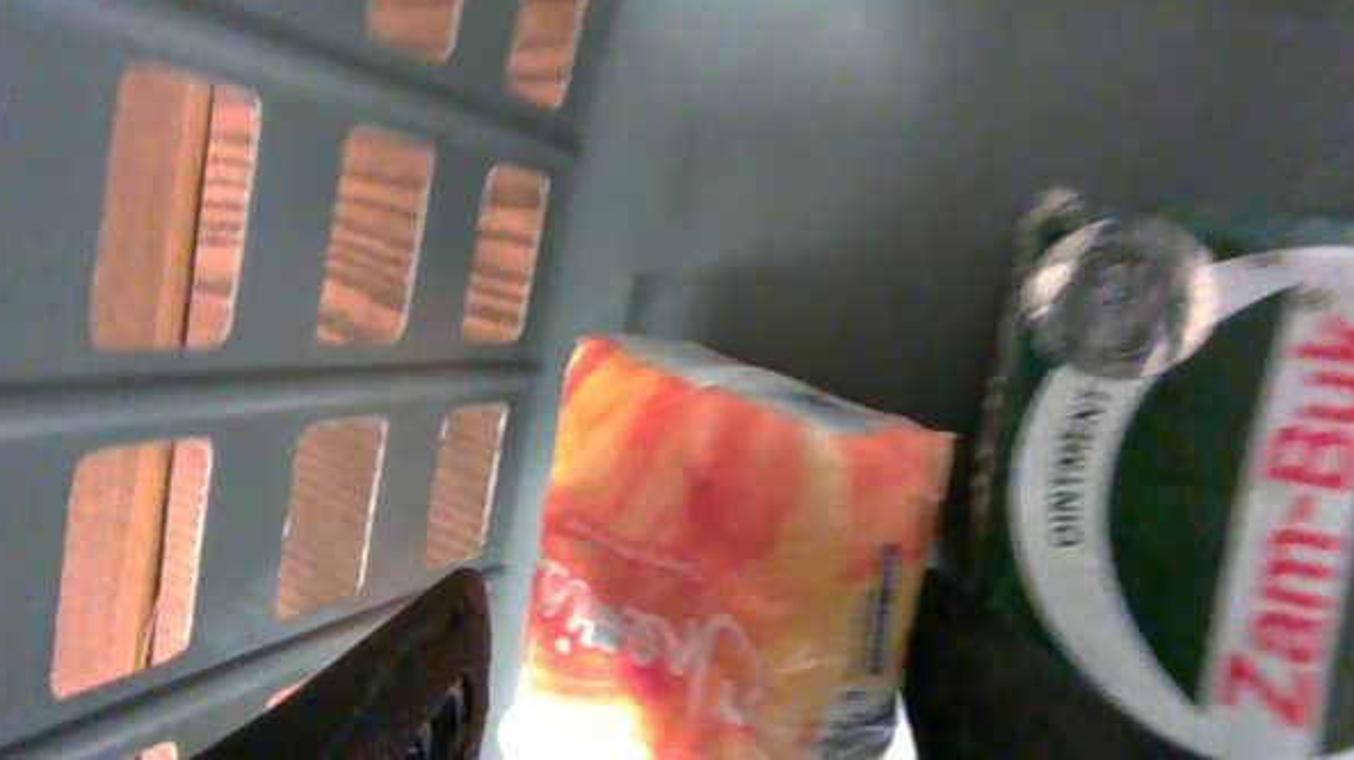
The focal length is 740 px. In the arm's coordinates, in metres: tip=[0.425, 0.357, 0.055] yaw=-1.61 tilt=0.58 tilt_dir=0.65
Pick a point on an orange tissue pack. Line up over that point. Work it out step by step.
Orange tissue pack: pixel (745, 496)
Where the gripper would land: (682, 613)
Offset right in the picture ~ 0.012 m
Offset up in the picture ~ 0.018 m
Picture right, in the arm's axes = (cos(yaw), sin(yaw)) = (cos(-1.61), sin(-1.61)) = (-0.039, -0.999)
Picture up, in the arm's axes = (-sin(yaw), cos(yaw)) = (0.999, -0.039)
Move = offset right * picture right + offset up * picture up = 0.012 * (-0.039, -0.999) + 0.018 * (0.999, -0.039) = (0.018, -0.013) m
New position = tip + move = (0.425, 0.357) + (0.018, -0.013) = (0.443, 0.344) m
Distance to move = sqrt(0.018**2 + (-0.013)**2) = 0.022 m
Lined up before moving (within 0.02 m)? 0.022 >= 0.02, so no
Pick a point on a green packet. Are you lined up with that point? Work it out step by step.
Green packet: pixel (1193, 489)
Where the gripper would land: (682, 613)
Offset right in the picture ~ 0.057 m
Offset up in the picture ~ 0.019 m
Picture right, in the arm's axes = (cos(yaw), sin(yaw)) = (cos(-1.61), sin(-1.61)) = (-0.039, -0.999)
Picture up, in the arm's axes = (-sin(yaw), cos(yaw)) = (0.999, -0.039)
Move = offset right * picture right + offset up * picture up = 0.057 * (-0.039, -0.999) + 0.019 * (0.999, -0.039) = (0.017, -0.058) m
New position = tip + move = (0.425, 0.357) + (0.017, -0.058) = (0.442, 0.299) m
Distance to move = sqrt(0.017**2 + (-0.058)**2) = 0.060 m
Lined up (within 0.02 m)? 0.060 >= 0.02, so no
